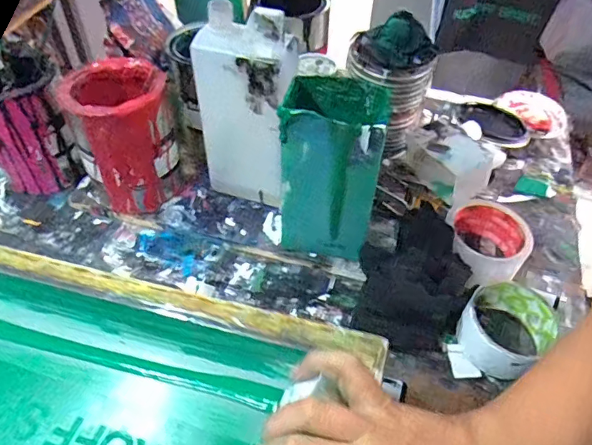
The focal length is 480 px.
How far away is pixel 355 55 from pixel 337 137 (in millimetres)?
202

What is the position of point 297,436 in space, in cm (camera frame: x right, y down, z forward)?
(0.1, 10.8, 23.9)

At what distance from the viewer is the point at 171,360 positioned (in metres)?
0.426

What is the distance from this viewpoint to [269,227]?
1.822 feet

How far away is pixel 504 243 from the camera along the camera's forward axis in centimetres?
54.8

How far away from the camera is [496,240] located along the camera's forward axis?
552 mm

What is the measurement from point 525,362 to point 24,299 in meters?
0.485

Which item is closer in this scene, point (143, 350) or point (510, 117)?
point (143, 350)

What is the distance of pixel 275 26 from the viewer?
17.33 inches

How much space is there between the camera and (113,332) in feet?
1.480

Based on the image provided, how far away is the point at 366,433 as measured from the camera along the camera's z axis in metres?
0.251

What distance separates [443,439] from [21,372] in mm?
368

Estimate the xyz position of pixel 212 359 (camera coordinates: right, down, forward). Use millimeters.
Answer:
(-75, 122, 424)

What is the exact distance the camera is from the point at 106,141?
1.603 feet

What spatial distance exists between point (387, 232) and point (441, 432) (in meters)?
0.306

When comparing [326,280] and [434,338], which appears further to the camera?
[326,280]

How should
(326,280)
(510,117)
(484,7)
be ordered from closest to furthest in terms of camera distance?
(326,280), (510,117), (484,7)

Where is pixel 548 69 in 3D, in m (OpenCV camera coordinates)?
(0.787, -0.476, 1.482)

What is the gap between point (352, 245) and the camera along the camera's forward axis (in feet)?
1.670

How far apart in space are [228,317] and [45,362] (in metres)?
0.178

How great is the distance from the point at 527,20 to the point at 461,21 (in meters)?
0.249

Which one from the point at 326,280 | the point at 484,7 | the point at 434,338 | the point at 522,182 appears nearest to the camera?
the point at 434,338
